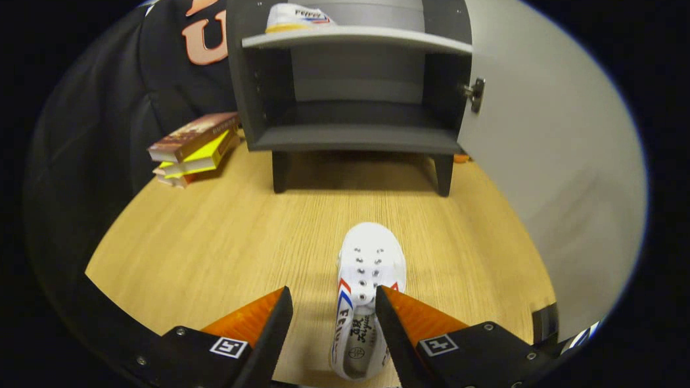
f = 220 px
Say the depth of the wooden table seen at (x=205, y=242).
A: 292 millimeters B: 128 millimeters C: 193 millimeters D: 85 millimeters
A
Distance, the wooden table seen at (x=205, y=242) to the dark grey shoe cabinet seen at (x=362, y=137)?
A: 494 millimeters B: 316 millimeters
B
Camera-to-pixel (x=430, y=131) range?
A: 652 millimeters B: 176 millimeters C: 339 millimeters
C
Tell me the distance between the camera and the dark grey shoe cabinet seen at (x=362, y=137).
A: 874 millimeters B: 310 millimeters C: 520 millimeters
B
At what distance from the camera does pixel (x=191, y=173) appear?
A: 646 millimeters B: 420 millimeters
B
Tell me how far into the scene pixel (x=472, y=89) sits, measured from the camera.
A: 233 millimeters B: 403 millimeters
A
